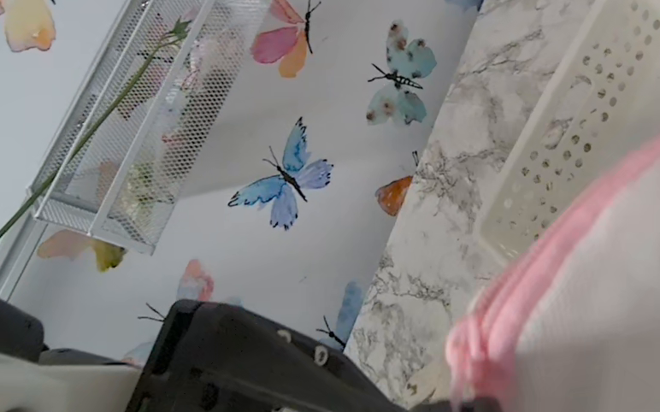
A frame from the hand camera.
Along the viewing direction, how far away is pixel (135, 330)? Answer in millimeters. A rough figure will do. Looks like 789mm.
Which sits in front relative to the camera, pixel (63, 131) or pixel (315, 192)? Pixel (63, 131), by the look of it.
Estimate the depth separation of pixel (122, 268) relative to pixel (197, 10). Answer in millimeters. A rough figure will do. My estimate is 110mm.
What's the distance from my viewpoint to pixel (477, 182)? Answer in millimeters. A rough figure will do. Its depth is about 644mm.
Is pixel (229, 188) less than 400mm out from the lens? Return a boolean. false
